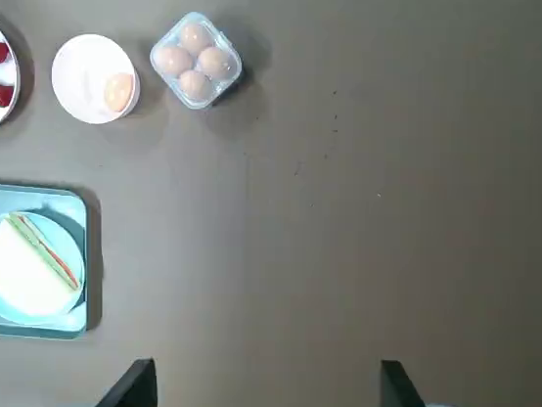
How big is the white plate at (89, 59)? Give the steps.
True size ≈ 11.7 cm
Edges: (56, 95), (130, 62)
Apparent size = √((130 - 56)² + (95 - 62)²) = 81 px
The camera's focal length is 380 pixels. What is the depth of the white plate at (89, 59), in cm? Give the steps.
Depth = focal length × true size / apparent size = 380 × 11.7 / 81 = 54.9 cm
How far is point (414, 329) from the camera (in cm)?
62.4
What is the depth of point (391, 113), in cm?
57.0
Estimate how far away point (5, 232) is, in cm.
54.6
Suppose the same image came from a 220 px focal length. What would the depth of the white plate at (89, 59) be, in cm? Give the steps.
Depth = focal length × true size / apparent size = 220 × 11.7 / 81 = 31.8 cm
